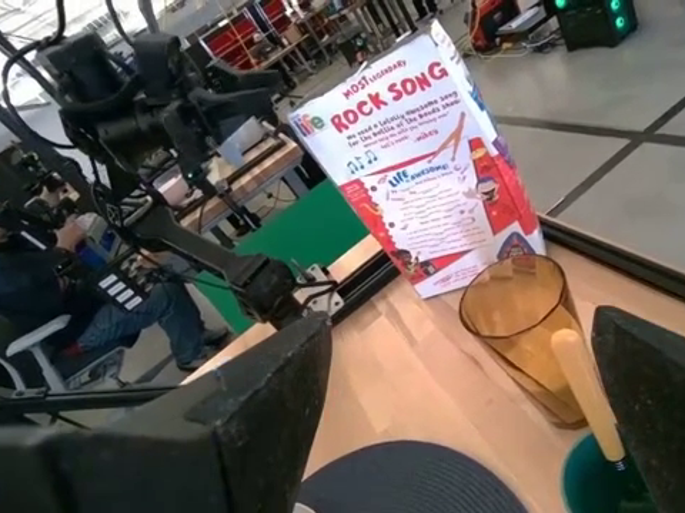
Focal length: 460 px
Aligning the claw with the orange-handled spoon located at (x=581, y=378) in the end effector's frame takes 9.7 cm right and 12.3 cm down.
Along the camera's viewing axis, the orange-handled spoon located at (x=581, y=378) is 29.5 cm out.
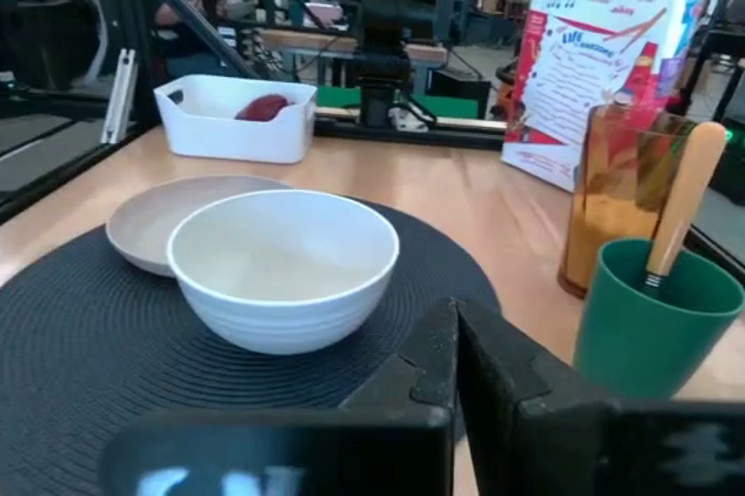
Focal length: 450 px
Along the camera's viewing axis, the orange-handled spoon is 27.4 cm out.
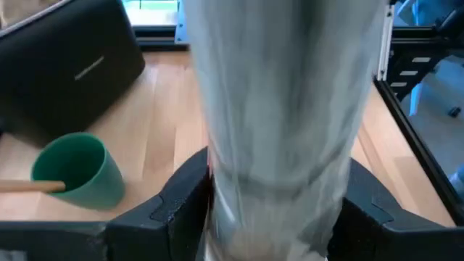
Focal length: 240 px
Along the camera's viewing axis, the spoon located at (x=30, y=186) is 22.2 cm out.
